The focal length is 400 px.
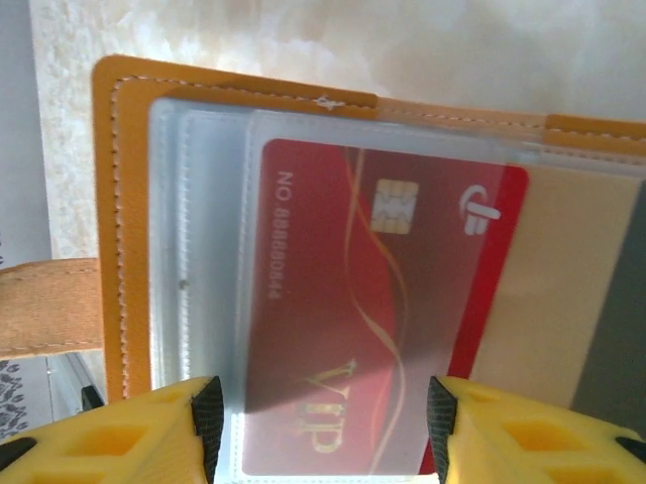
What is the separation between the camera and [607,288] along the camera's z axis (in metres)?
0.079

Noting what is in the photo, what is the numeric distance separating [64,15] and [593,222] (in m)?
0.362

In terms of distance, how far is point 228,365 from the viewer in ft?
0.293

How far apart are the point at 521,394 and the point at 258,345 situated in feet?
0.204

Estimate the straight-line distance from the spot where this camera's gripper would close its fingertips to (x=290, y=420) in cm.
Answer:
1.2

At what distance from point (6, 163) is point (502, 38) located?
56.3 centimetres

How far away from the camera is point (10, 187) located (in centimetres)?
47.6

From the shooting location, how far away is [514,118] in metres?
0.085

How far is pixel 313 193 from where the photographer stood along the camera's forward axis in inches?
2.98

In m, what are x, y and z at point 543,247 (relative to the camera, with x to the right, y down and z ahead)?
(0.046, 0.000, 0.083)

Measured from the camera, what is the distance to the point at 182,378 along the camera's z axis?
90 mm

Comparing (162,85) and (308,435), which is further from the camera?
(308,435)

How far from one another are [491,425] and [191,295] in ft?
0.202

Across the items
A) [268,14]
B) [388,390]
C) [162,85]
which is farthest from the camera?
[268,14]

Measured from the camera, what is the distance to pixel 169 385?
3.31 inches

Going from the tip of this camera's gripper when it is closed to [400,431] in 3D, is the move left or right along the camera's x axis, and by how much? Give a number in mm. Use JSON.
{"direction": "right", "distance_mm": 19}

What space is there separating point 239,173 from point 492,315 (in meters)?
0.064

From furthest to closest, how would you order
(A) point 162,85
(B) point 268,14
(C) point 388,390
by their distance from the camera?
(B) point 268,14
(C) point 388,390
(A) point 162,85

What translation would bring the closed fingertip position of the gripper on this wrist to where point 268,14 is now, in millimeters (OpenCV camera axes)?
(-20, -116, 44)

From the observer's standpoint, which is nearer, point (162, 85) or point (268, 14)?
point (162, 85)

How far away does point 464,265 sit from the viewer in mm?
85

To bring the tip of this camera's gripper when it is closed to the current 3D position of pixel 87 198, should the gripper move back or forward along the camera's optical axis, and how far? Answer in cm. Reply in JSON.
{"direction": "forward", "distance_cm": 22.9}

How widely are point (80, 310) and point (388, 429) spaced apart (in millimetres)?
79

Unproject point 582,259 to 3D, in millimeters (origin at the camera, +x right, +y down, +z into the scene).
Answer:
(53, 3, 80)

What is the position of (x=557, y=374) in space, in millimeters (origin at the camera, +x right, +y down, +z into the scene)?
(52, 28, 87)

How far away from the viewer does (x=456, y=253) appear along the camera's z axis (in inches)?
3.30

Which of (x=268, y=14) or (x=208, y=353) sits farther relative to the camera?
(x=268, y=14)
